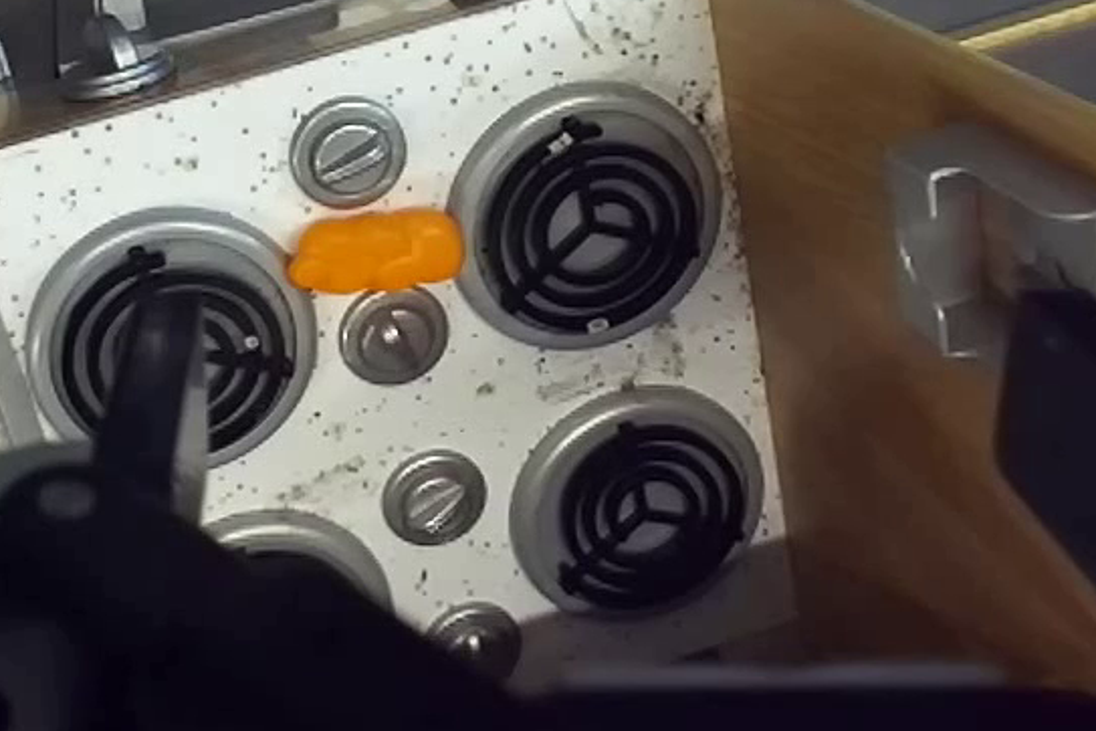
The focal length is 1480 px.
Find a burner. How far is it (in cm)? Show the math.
Position in the image: (582, 188)
Edges: (571, 88), (604, 345)
Apparent span = √((604 - 571)² + (345 - 88)²) = 259 px
Real span ≈ 12.0 cm
Depth = focal length · real span / apparent span = 1480 · 12.0 / 259 = 68.6 cm
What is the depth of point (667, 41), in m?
0.675
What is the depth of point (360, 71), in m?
0.665
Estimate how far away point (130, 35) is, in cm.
73.8
